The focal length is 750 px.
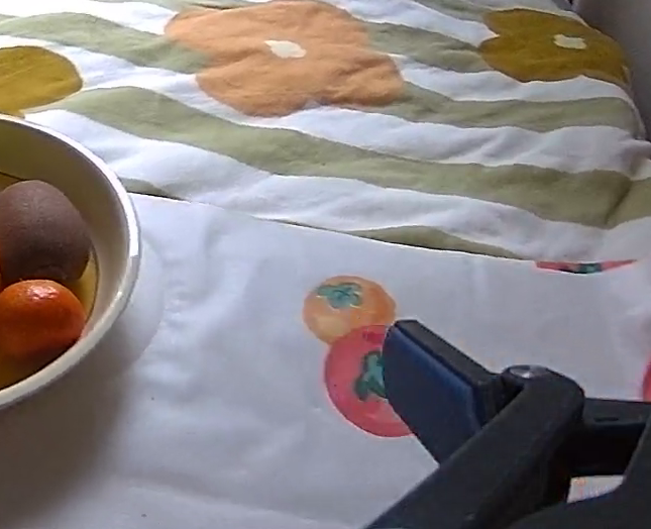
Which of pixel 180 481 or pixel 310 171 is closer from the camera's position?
pixel 180 481

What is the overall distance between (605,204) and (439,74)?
11.10 inches

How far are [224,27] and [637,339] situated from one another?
680mm

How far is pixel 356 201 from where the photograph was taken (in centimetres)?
72.3

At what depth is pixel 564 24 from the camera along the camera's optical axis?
1063 millimetres

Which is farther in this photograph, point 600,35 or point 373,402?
point 600,35

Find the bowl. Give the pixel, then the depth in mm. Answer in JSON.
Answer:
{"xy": [124, 239], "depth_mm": 338}

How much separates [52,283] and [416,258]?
0.202 m

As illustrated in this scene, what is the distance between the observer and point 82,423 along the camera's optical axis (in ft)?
0.996

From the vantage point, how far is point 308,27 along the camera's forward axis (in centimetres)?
93.6

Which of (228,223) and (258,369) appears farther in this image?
(228,223)

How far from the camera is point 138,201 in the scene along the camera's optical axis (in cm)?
40.6

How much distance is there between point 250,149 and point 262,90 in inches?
4.19

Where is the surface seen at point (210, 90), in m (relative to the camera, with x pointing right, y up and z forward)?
(-0.125, 0.191, 0.803)

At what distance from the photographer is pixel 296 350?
356 millimetres

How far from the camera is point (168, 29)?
0.873 metres

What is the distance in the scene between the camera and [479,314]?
15.62 inches

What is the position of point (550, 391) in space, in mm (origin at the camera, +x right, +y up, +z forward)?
(32, -18, 100)
